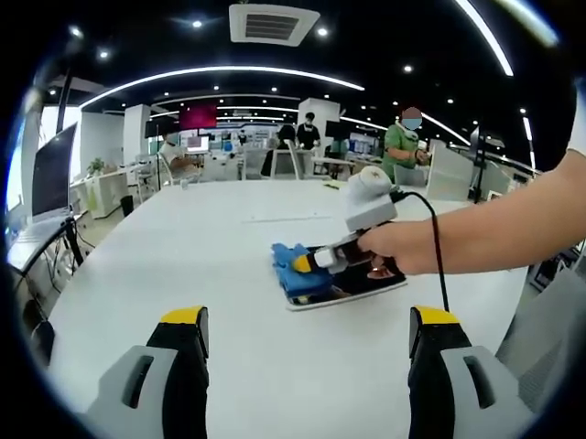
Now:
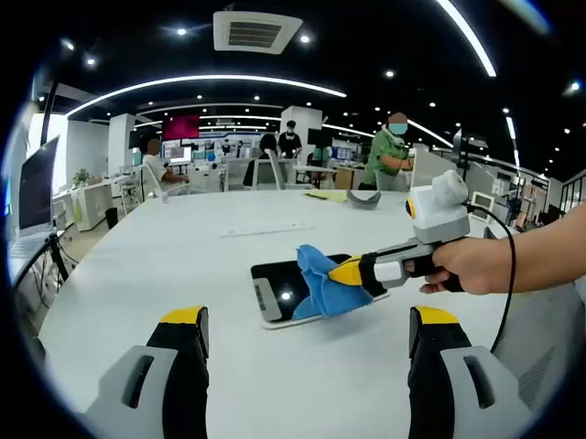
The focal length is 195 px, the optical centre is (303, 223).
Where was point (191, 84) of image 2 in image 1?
[208, 75]
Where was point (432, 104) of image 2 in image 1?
[450, 101]
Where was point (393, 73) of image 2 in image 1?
[411, 68]
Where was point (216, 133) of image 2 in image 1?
[233, 123]
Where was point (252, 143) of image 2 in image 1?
[269, 134]
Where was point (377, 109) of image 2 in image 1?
[395, 103]
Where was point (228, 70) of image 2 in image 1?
[245, 62]
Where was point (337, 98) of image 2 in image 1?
[355, 91]
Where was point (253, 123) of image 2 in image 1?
[270, 114]
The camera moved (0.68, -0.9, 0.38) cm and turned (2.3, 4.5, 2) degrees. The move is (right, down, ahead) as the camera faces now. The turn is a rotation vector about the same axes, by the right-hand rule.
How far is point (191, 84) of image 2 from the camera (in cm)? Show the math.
Match in image 1: (208, 75)
Lens distortion: too large to triangulate
Depth by eye ≈ 328.8 cm
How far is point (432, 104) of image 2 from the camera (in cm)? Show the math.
Match in image 1: (450, 101)
Lens distortion: too large to triangulate
Depth by eye ≈ 349.6 cm
